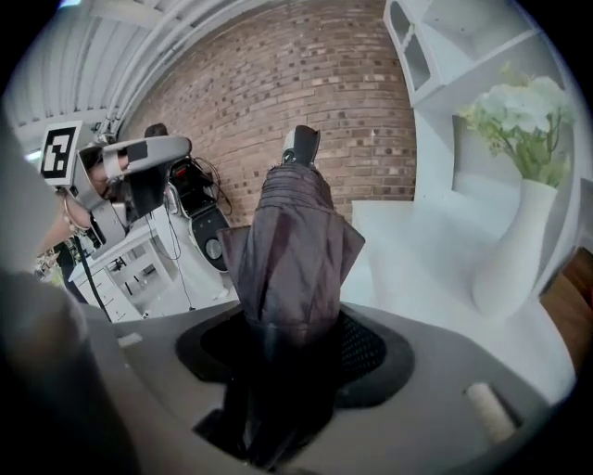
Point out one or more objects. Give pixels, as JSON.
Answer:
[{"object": "umbrella", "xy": [292, 231]}]

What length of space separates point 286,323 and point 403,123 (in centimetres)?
101.7

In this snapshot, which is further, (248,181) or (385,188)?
(248,181)

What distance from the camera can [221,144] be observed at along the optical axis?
90.1cm

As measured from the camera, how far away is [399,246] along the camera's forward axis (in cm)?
30.1

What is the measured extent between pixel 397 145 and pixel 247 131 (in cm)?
94.4

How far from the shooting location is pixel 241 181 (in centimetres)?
100.1

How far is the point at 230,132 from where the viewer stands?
84.1cm

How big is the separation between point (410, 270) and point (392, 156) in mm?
744

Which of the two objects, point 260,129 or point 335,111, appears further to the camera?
point 260,129

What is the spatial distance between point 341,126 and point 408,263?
2.589 feet

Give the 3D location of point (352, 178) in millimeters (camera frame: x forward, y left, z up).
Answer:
(779, -351, 328)

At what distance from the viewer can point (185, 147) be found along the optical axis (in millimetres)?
122

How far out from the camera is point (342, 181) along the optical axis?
804mm

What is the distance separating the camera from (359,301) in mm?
318

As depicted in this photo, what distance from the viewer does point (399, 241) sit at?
32.1 cm

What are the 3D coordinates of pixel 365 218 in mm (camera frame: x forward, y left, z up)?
(501, -272, 56)

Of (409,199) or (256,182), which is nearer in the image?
(409,199)
